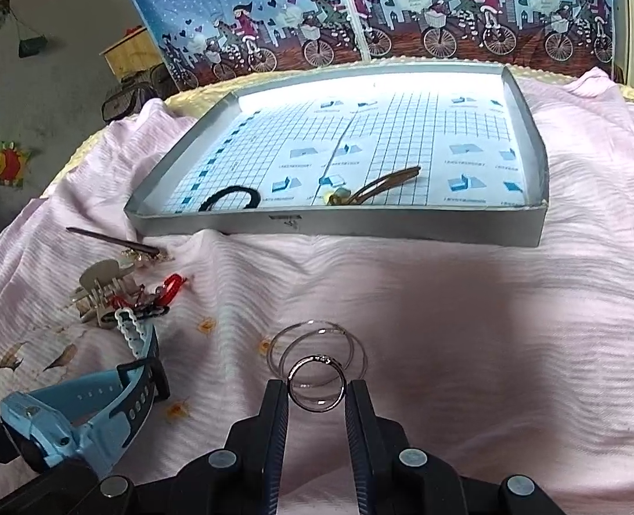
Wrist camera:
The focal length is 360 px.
1. what depth is the spot at (x=338, y=40) at
A) 36.5 inches
B) 75.7 inches
A
2. Which has more distance from the camera: the spot at (x=424, y=364) or the tray at pixel (x=437, y=233)?
A) the spot at (x=424, y=364)
B) the tray at pixel (x=437, y=233)
B
3. I want the depth gap: how far behind the spot at (x=133, y=276) is the spot at (x=207, y=44)?
A) 18.6 inches
B) 30.3 inches
C) 11.5 inches
D) 7.1 inches
B
